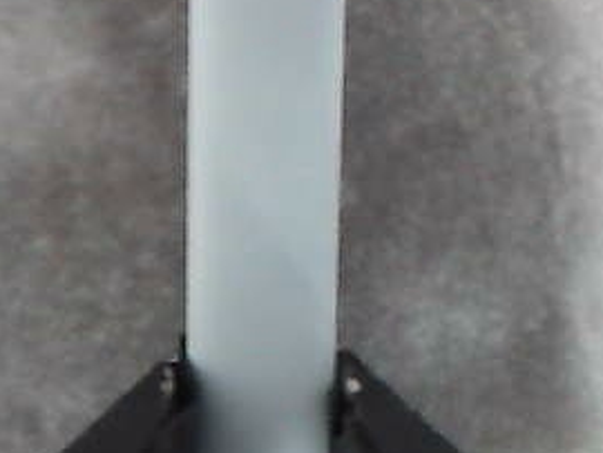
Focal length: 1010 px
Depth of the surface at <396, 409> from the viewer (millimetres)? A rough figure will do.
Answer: I'd say 113 millimeters.
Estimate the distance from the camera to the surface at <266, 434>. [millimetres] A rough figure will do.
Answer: The surface at <266, 434> sits about 119 millimeters away.
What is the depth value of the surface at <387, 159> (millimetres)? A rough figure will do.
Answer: Somewhere near 143 millimeters.
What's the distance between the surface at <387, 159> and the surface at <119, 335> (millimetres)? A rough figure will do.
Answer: Approximately 45 millimeters.
